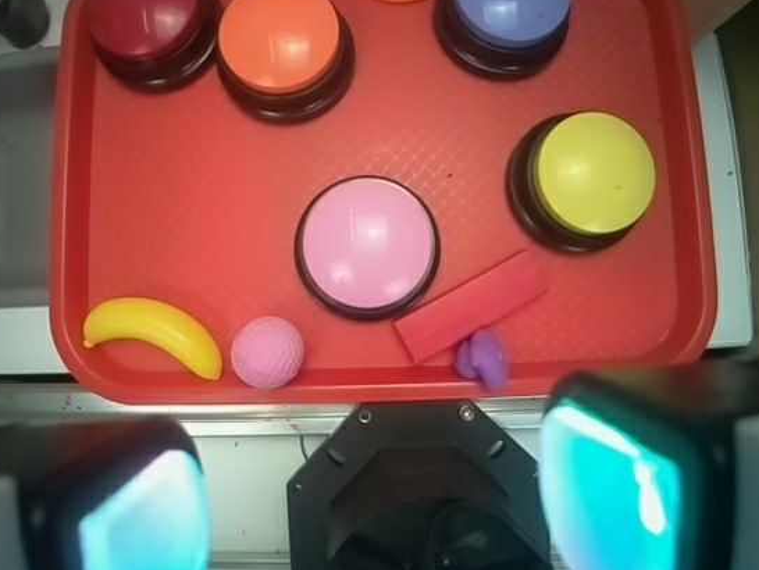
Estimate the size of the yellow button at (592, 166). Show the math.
Physical size ≈ 7.1 cm
Edges: (582, 113), (606, 233)
Apparent size = √((606 − 582)² + (233 − 113)²) = 122 px
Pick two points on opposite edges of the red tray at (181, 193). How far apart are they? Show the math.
Physical size ≈ 40.5 cm
Edges: (54, 171), (705, 171)
Apparent size = 705 − 54 = 651 px
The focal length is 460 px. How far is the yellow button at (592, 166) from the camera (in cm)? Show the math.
Distance from the camera = focal length × physical size ÷ apparent size = 460 × 7.1 ÷ 122 = 26.8 cm
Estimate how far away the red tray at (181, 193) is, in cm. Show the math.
Distance from the camera = focal length × physical size ÷ apparent size = 460 × 40.5 ÷ 651 = 28.6 cm
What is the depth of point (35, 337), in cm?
28.3
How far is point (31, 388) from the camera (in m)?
0.28
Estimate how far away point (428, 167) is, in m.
0.29
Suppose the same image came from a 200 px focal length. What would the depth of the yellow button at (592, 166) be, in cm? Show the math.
Distance from the camera = focal length × physical size ÷ apparent size = 200 × 7.1 ÷ 122 = 11.6 cm
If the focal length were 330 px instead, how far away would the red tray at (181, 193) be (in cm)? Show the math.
Distance from the camera = focal length × physical size ÷ apparent size = 330 × 40.5 ÷ 651 = 20.5 cm
